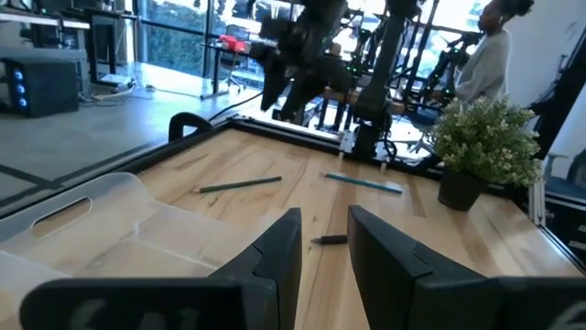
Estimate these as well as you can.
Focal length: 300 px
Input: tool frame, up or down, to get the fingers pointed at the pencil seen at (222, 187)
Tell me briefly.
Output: Move the gripper down.
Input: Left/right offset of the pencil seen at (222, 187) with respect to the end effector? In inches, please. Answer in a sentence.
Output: Centering the tool tip on the pencil seen at (222, 187) calls for a sideways translation of 5.3in left.
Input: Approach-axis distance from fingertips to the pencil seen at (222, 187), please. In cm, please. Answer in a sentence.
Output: The approach depth from the fingertips to the pencil seen at (222, 187) is about 36.1cm.
